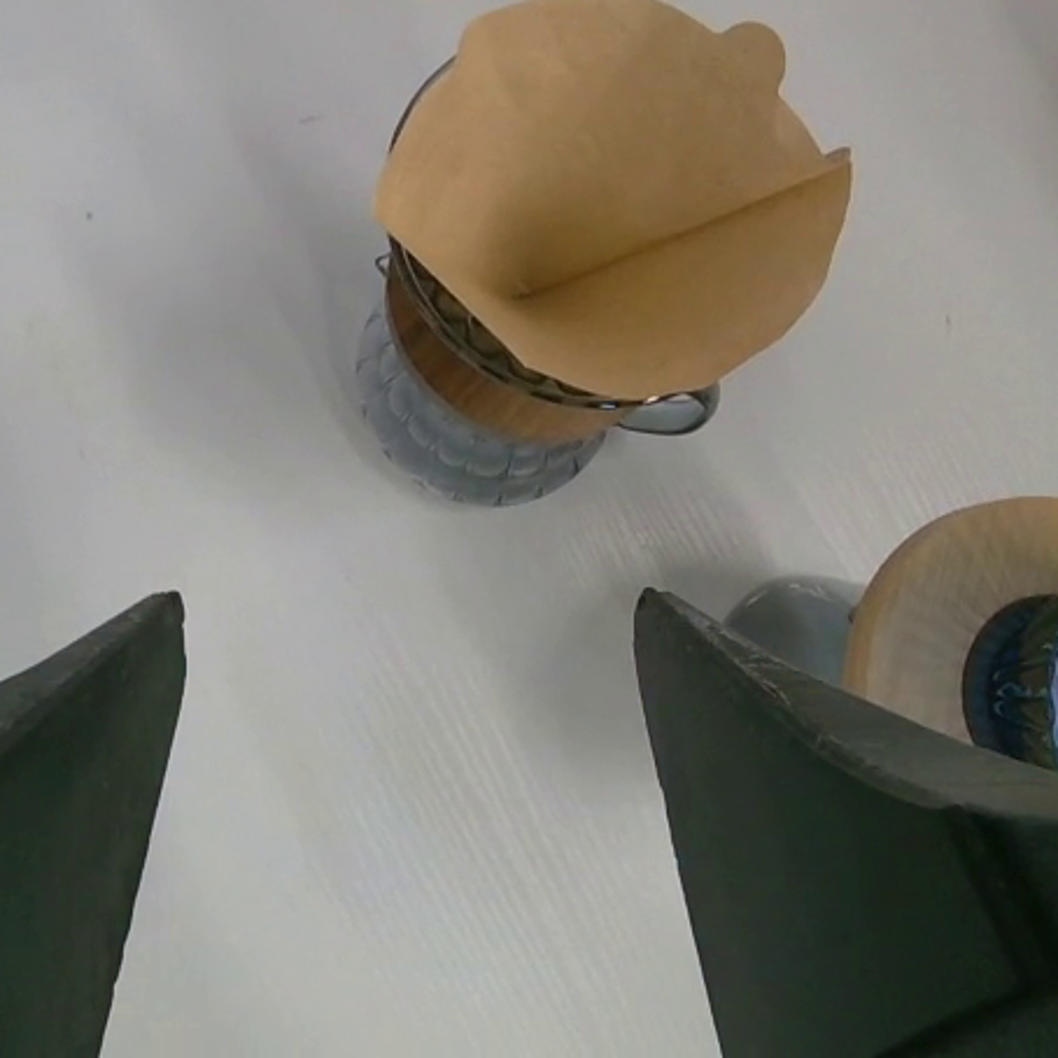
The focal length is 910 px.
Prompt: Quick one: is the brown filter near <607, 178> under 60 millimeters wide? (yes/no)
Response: no

